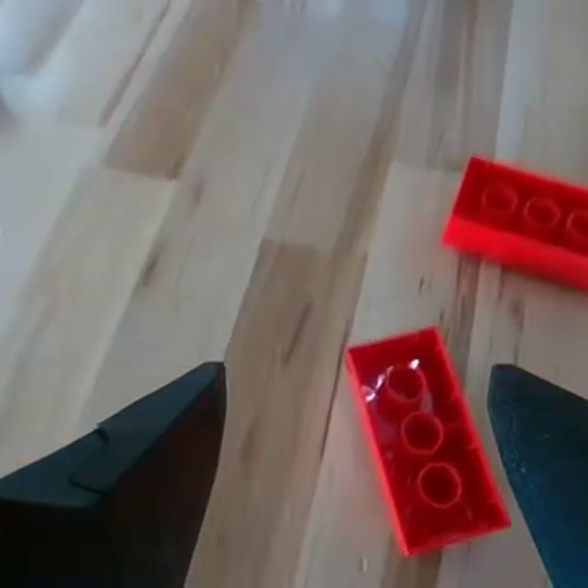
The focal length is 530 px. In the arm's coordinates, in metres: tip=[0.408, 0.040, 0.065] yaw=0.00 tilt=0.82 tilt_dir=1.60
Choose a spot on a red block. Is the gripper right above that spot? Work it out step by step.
Red block: pixel (425, 458)
Going straight down, the gripper lands at: (357, 458)
Offset right in the image ≈ 0.020 m
Offset up in the image ≈ -0.003 m
Image right, in the arm's axes = (cos(yaw), sin(yaw)) = (cos(0.00), sin(0.00)) = (1.000, 0.000)
Image up, in the arm's axes = (-sin(yaw), cos(yaw)) = (0.000, 1.000)
Move = offset right × image right + offset up × image up = 0.020 × (1.000, 0.000) + (-0.003) × (0.000, 1.000) = (0.020, -0.003) m
Goal = tip + move = (0.408, 0.040) + (0.020, -0.003) = (0.428, 0.037) m
Distance to move = √(0.020² + (-0.003)²) = 0.02022 m
Lined up (within 0.02 m)? 0.02022 ≥ 0.02, so no
